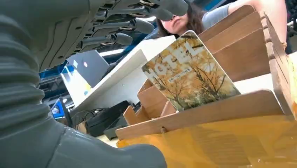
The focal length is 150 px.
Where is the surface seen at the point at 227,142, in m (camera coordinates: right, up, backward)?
(0.057, -0.041, -0.109)

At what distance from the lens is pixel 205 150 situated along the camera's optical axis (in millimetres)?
123

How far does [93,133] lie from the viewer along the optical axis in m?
0.81

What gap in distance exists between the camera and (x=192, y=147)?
0.430 ft

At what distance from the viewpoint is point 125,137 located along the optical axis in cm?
20.5

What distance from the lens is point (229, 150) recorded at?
0.357ft

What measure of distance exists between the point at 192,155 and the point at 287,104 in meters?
0.08

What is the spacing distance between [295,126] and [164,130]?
96 millimetres

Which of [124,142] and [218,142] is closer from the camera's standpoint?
[218,142]

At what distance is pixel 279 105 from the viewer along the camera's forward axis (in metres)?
0.08

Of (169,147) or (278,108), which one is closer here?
(278,108)

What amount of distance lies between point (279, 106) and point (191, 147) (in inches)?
2.92

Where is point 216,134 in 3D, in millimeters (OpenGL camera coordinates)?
(51, -37, -113)

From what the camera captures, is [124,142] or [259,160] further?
[124,142]

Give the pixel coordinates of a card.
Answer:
(189, 72)

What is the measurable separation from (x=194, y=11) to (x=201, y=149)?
2.714ft

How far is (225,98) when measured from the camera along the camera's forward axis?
0.10 meters

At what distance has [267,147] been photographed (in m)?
0.09
